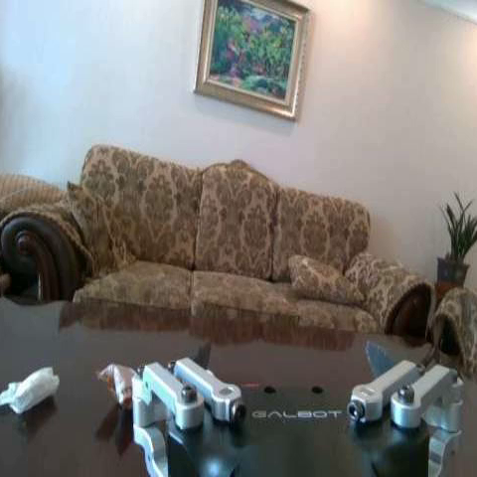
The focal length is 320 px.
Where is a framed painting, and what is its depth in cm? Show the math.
Location: (250, 56)
Endpoints: (199, 51), (305, 62)
Span in pixels = sqrt((305 - 199)^2 + (62 - 51)^2) = 107 px
Real span ≈ 78.8 cm
Depth = focal length * real span / span in pixels = 320 * 78.8 / 107 = 235.7 cm
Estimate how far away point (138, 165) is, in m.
2.04
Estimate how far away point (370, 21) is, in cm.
258.8
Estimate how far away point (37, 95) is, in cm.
210.7
